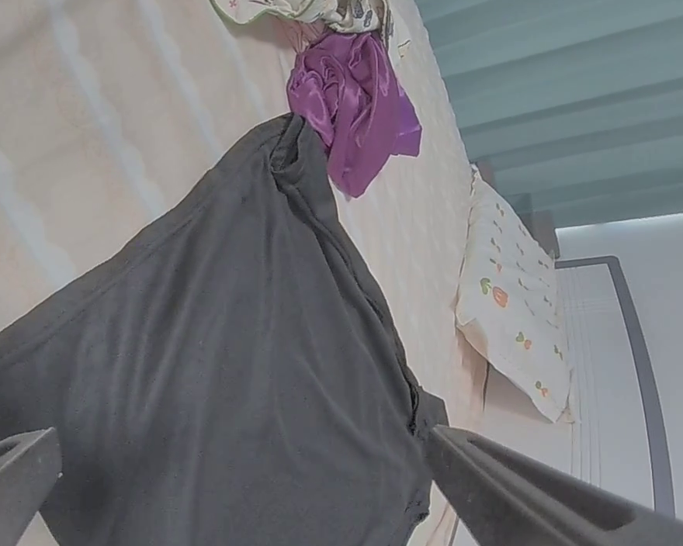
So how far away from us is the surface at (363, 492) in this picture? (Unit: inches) From the lens, the surface at (363, 492) is about 17.4 in away.
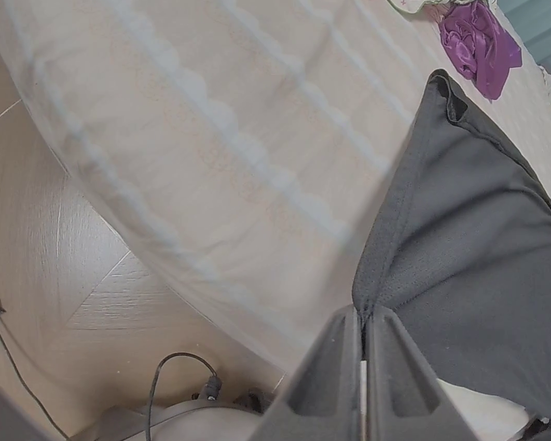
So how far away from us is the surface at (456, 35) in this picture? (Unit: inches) From the lens, the surface at (456, 35) is about 11.5 in away.
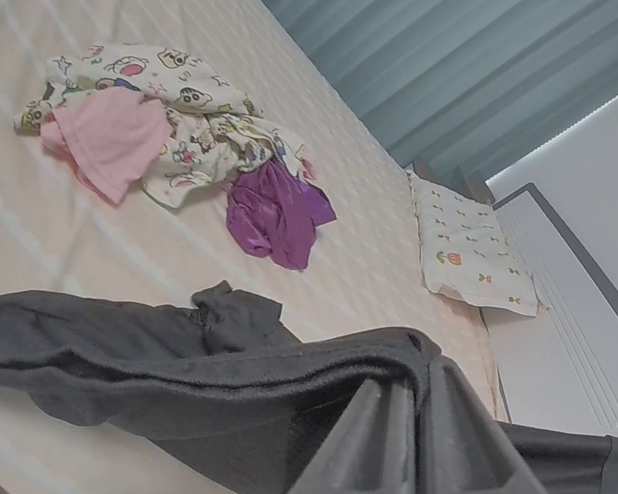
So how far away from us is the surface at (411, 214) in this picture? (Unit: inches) From the lens, the surface at (411, 214) is about 44.4 in away.
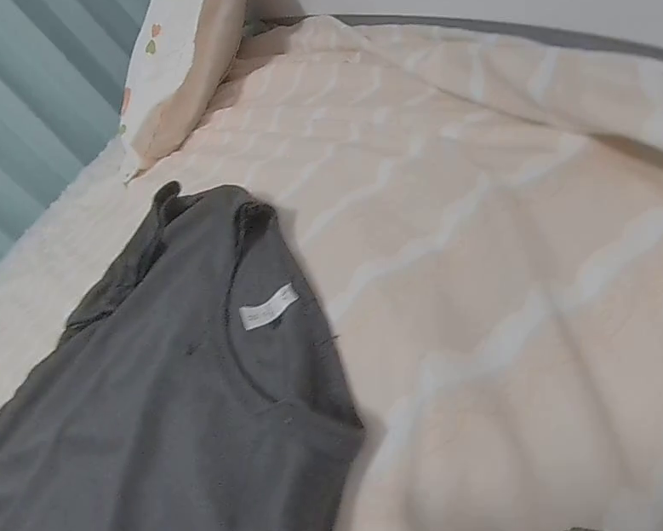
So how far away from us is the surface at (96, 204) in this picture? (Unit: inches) From the lens, the surface at (96, 204) is about 27.5 in away.
